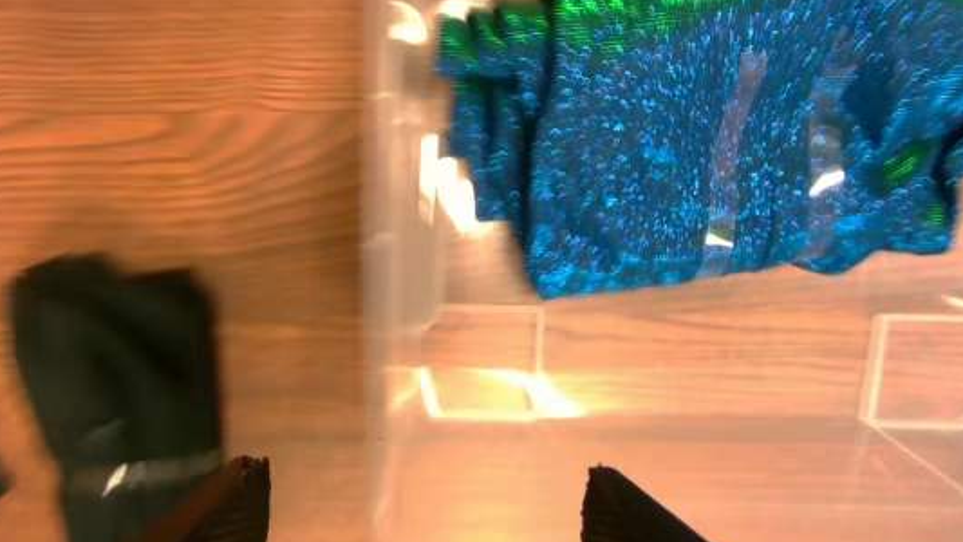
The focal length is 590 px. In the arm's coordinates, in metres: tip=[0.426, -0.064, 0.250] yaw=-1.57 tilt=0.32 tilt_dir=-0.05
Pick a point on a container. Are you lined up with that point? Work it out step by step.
Container: pixel (779, 391)
Spot straight below the gripper: (417, 279)
Error right in the image ≈ 0.225 m
Error up in the image ≈ -0.069 m
Image right, in the arm's axes = (cos(yaw), sin(yaw)) = (cos(-1.57), sin(-1.57)) = (0.001, -1.000)
Image up, in the arm's axes = (-sin(yaw), cos(yaw)) = (1.000, 0.001)
Move = error right · image right + error up · image up = 0.225 · (0.001, -1.000) + (-0.069) · (1.000, 0.001) = (-0.069, -0.225) m
Goal = tip + move = (0.426, -0.064) + (-0.069, -0.225) = (0.357, -0.289) m
Length of the move = √((-0.069)² + (-0.225)²) = 0.235 m
Lined up (within 0.02 m)? 0.235 ≥ 0.02, so no
